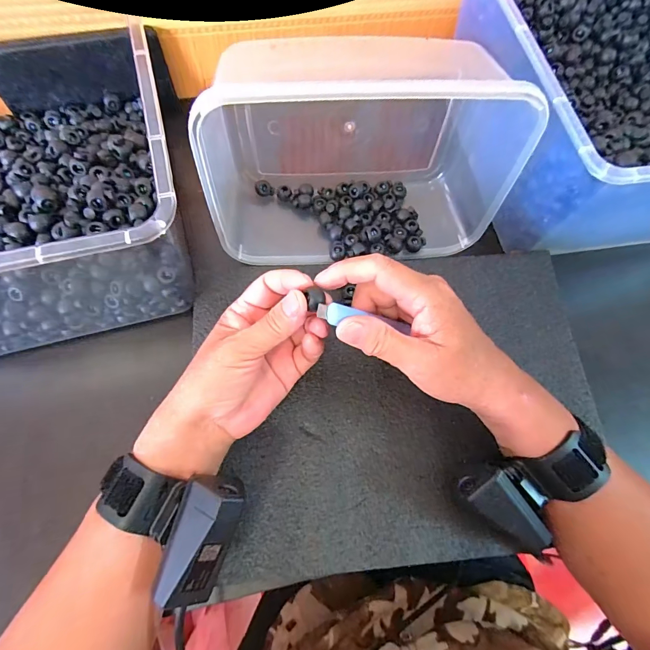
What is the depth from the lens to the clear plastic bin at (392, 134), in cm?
32.3
